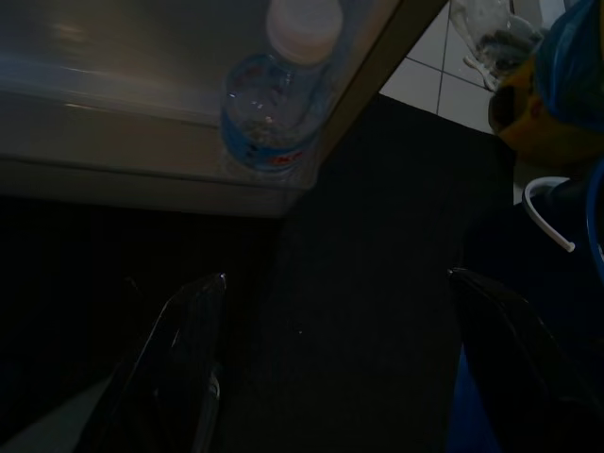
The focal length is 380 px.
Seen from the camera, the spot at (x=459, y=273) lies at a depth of 10.3cm.
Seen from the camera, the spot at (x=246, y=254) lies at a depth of 44.8cm.
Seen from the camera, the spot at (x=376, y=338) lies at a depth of 47.2cm.
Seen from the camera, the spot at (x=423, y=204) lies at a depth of 53.8cm.
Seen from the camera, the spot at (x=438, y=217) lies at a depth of 54.0cm.
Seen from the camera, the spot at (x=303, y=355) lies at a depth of 44.1cm.
